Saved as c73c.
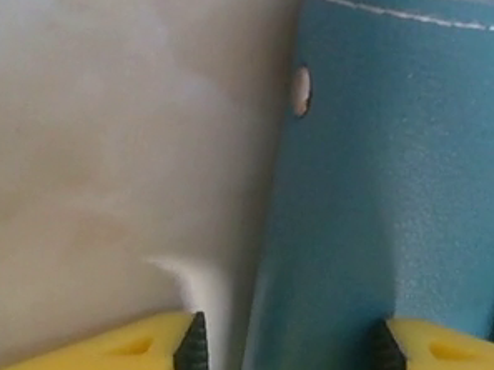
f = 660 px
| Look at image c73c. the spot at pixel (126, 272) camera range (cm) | 8.9 |
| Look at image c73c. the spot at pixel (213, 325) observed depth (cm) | 10.3 |
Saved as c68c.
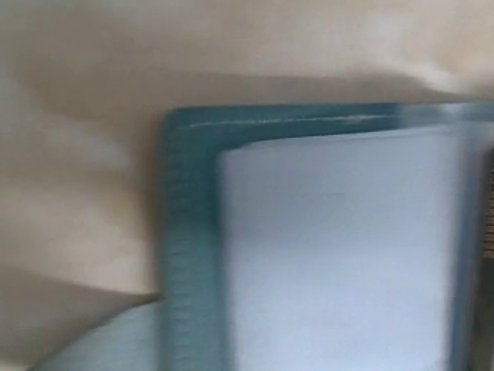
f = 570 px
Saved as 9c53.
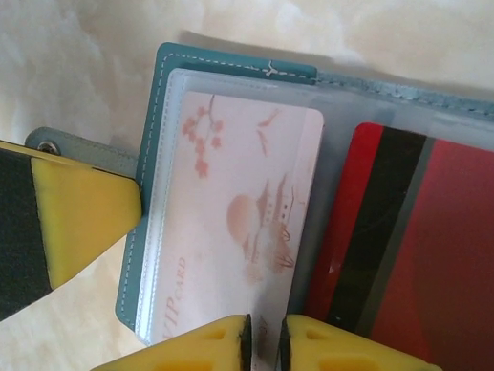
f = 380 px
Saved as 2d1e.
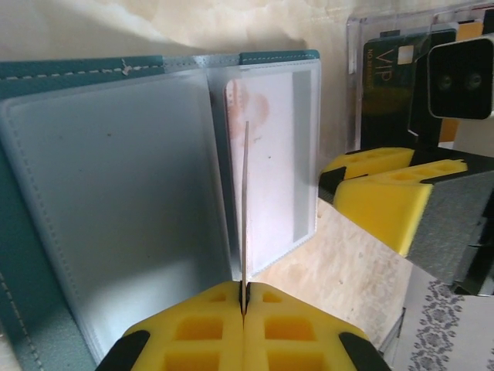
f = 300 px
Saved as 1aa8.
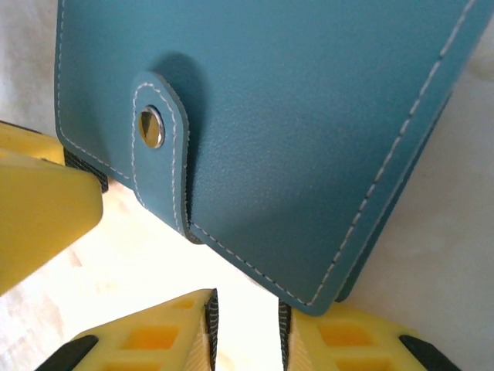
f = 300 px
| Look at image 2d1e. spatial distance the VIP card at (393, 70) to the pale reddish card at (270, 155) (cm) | 13.2 |
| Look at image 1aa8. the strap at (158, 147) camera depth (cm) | 7.2 |
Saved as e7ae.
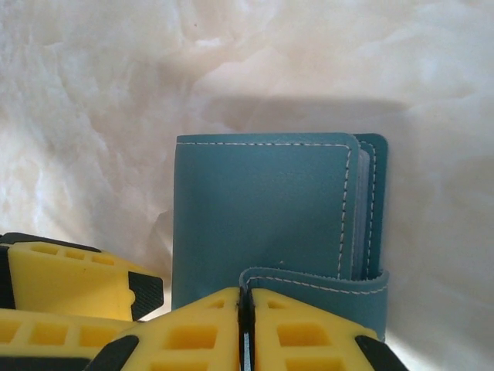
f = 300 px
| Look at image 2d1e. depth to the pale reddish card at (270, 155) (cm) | 13.0 |
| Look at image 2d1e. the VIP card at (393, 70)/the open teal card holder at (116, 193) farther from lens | VIP card |
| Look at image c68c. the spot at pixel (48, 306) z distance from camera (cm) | 11.4 |
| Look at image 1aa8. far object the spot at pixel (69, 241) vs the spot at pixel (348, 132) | spot at pixel (69, 241) |
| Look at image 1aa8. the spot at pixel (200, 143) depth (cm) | 7.1 |
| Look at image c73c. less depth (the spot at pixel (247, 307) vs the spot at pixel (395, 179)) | spot at pixel (395, 179) |
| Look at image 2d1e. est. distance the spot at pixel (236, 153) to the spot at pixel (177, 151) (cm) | 2.6 |
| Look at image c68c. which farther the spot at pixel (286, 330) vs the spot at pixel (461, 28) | spot at pixel (461, 28) |
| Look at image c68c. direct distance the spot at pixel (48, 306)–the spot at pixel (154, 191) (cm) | 3.1 |
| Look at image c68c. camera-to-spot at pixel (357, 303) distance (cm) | 13.1 |
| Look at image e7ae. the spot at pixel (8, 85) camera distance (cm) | 23.0 |
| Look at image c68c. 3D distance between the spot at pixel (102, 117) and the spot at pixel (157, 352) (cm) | 5.2 |
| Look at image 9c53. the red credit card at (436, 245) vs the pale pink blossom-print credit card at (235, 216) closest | red credit card |
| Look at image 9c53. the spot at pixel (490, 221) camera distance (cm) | 6.5 |
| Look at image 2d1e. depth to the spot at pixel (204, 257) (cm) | 11.8 |
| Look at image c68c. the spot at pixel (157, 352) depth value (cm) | 12.4 |
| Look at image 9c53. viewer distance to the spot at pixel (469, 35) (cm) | 8.0 |
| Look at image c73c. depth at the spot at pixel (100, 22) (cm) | 7.2 |
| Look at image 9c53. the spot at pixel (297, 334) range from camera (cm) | 7.8 |
